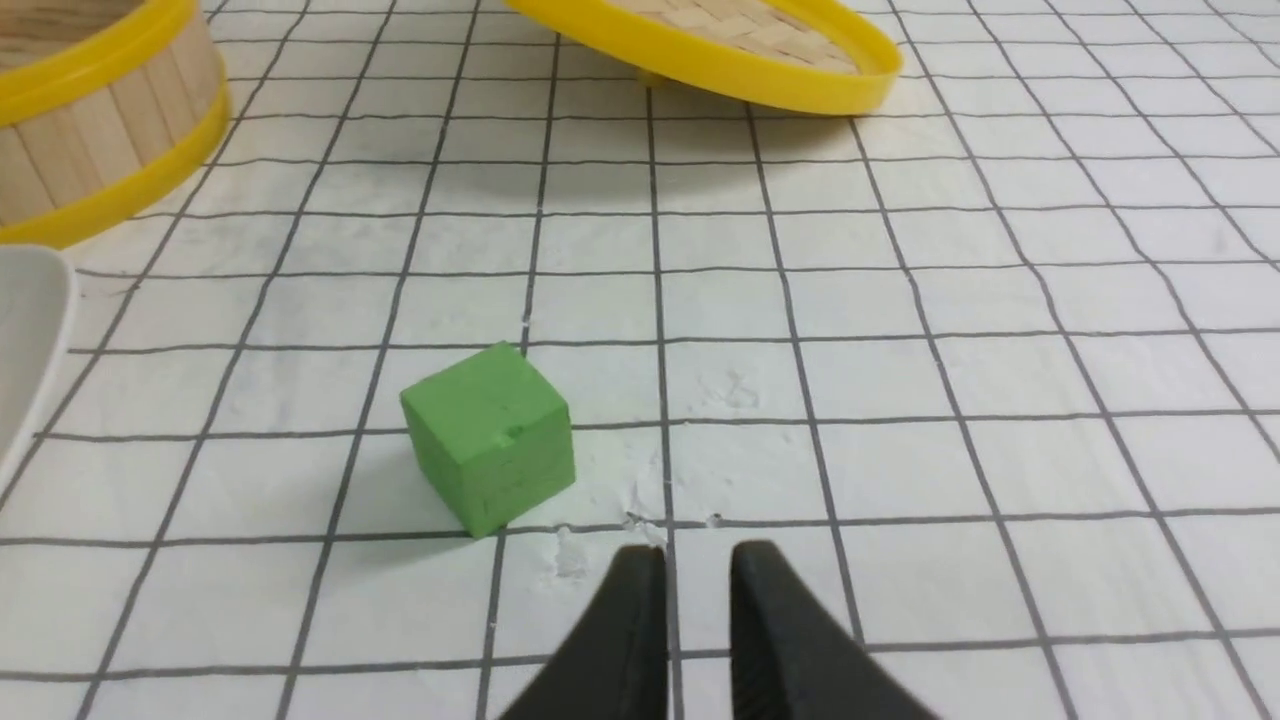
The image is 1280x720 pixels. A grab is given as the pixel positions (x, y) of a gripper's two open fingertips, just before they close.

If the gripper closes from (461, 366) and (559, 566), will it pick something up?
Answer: Yes

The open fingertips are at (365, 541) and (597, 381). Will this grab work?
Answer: Yes

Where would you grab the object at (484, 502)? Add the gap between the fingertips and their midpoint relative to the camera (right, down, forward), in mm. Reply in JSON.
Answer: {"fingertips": [[405, 509], [578, 415]], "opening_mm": 58, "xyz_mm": [-47, 24, 264]}

